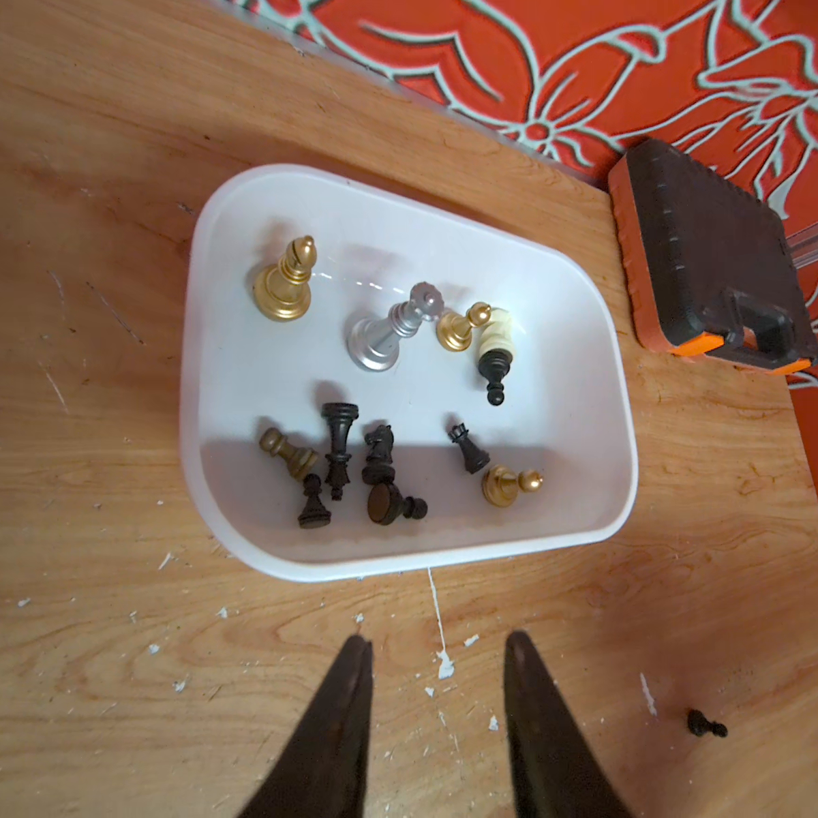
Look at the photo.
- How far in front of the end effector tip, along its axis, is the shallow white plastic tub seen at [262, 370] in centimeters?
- 15.1 centimeters
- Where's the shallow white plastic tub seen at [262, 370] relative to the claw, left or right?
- Left
